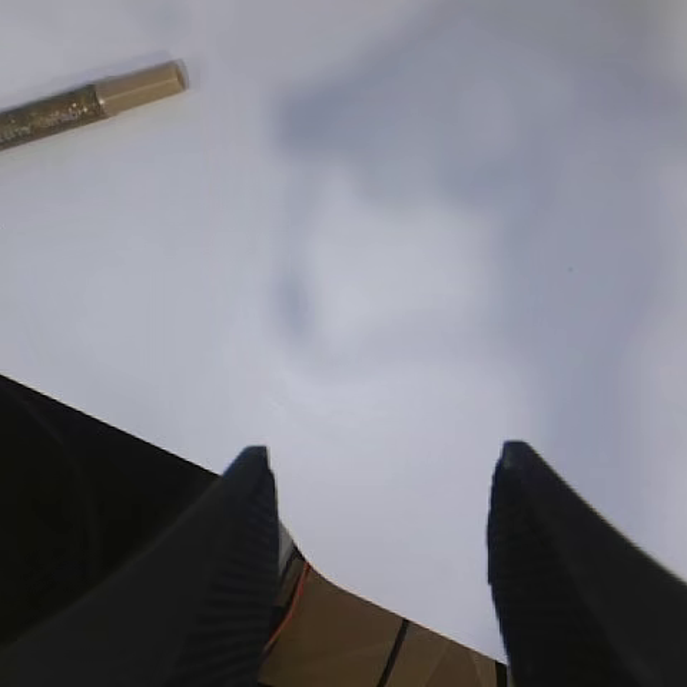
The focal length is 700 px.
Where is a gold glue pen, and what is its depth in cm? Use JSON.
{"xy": [56, 113], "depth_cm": 27.9}
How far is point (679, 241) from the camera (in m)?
0.29
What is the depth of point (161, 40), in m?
0.28
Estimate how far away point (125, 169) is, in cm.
29.4
